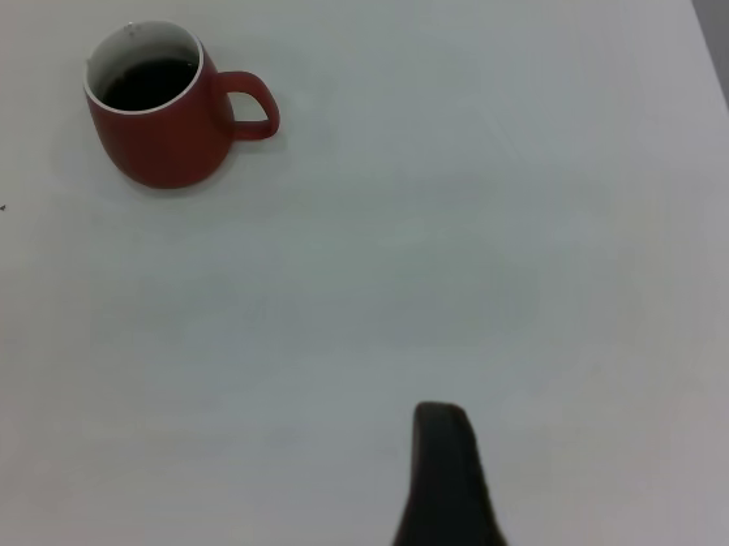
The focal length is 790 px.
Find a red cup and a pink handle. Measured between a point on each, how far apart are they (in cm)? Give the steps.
Red cup: at (171, 145), depth ≈ 53.0 cm
Pink handle: at (228, 82), depth ≈ 54.5 cm
Offset across the image ≈ 5.8 cm
Depth offset = 54.5 − 53.0 = 1.5 cm
Total distance = √(offset across the image² + depth offset²) = √(5.8² + 1.5²) = 6.0 cm
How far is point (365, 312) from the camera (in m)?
0.523
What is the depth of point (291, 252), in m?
0.548
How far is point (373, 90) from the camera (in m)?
0.613
